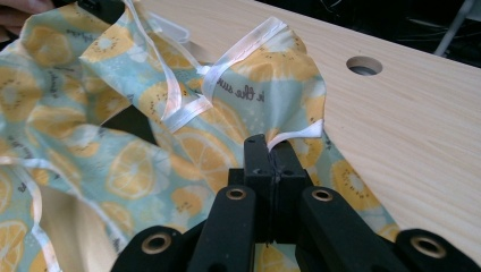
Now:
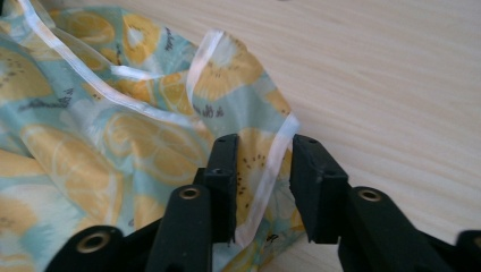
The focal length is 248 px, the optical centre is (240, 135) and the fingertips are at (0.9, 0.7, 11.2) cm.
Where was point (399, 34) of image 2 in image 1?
[467, 116]
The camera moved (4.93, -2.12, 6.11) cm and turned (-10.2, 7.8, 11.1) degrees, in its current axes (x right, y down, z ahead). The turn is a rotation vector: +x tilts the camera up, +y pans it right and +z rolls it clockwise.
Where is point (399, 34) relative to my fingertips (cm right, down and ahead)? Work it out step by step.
Match in image 1: (467, 116)
Lens distortion: small
With the camera's turn undone = (467, 116) rotated by (10.2, -7.8, -11.1) degrees = (408, 37)
Shift in x = 408 - 399 = 9 px, too small to triangulate
Estimated depth ≈ 23.6 cm
Right of the camera ≈ 15.4 cm
Down from the camera ≈ -9.8 cm
From the fingertips = (right, down, depth) - fingertips = (15.4, -9.8, 23.6) - (0.9, 0.7, 11.2) = (14.5, -10.5, 12.4) cm
Between the fingers? no
